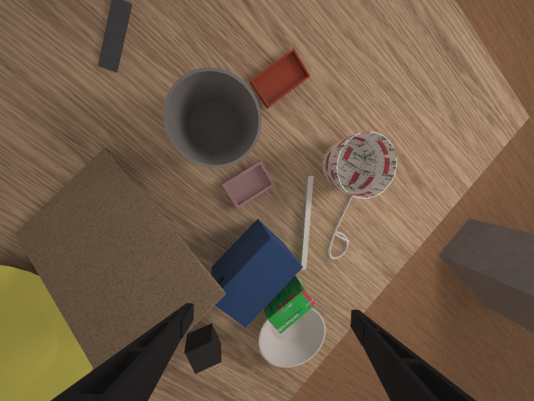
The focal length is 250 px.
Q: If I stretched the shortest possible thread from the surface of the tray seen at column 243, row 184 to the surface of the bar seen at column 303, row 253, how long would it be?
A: 54 millimetres.
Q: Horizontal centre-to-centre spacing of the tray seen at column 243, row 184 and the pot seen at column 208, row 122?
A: 97 millimetres.
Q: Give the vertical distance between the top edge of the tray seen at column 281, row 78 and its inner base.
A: 8 millimetres.
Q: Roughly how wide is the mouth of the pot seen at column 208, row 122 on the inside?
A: 100 millimetres.
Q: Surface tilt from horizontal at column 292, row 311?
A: 0 deg.
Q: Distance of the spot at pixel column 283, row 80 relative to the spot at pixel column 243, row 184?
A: 167 millimetres.
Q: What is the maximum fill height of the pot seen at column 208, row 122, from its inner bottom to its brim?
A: 86 millimetres.
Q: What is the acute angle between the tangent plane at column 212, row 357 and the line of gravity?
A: 89 deg.
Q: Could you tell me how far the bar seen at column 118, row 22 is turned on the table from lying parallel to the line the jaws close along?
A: 75 deg.
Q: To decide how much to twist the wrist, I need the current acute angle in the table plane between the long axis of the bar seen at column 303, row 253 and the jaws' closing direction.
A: 89 deg.
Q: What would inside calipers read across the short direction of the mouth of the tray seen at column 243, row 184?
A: 36 millimetres.
